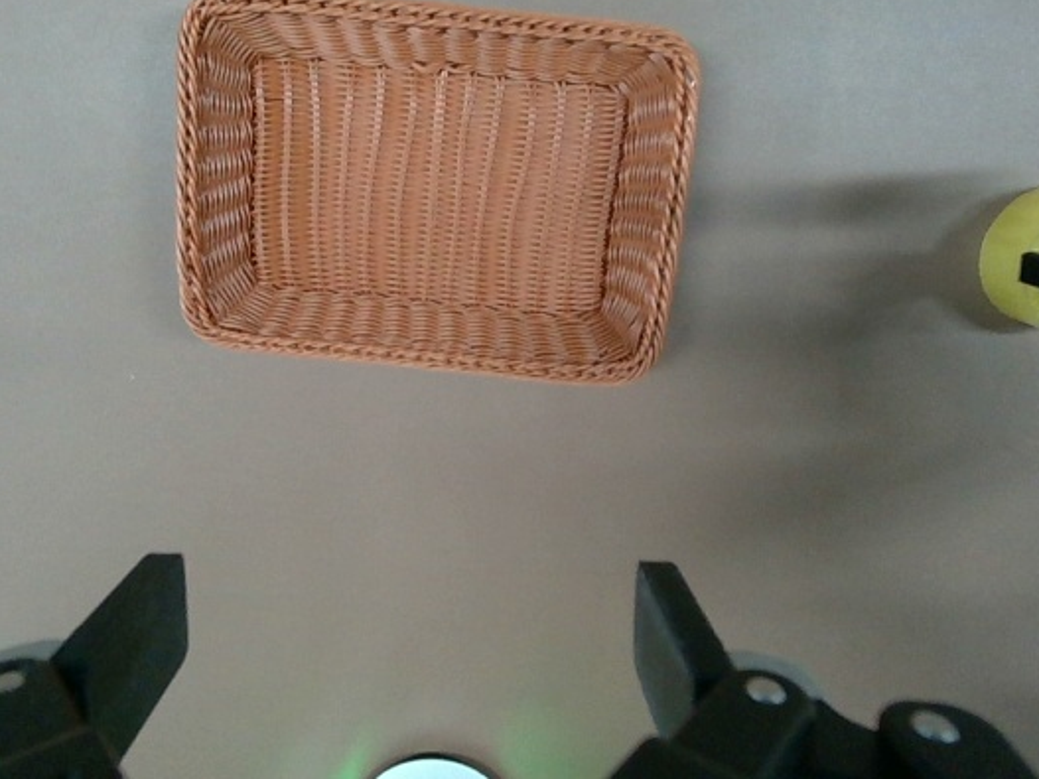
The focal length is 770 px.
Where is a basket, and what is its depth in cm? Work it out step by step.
Pixel: (434, 186)
Edges: (179, 159), (681, 211)
Span in pixels = sqrt((681 - 179)^2 + (211 - 159)^2) = 505 px
Physical span: about 34.2 cm
Distance from the camera = focal length * physical span / span in pixels = 770 * 34.2 / 505 = 52.1 cm
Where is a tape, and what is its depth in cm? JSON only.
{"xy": [1034, 225], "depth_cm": 54.3}
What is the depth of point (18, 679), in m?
0.107
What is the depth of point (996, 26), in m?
0.547
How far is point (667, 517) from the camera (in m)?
0.639
